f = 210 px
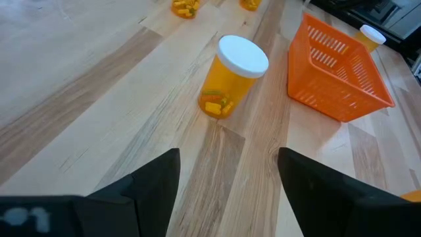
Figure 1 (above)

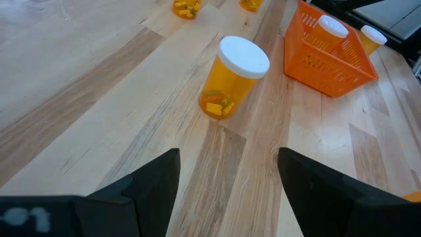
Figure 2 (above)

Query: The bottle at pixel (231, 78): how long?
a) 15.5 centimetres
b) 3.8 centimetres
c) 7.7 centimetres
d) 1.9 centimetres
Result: c) 7.7 centimetres
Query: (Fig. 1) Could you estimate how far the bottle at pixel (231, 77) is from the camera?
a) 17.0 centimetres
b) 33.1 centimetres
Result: a) 17.0 centimetres
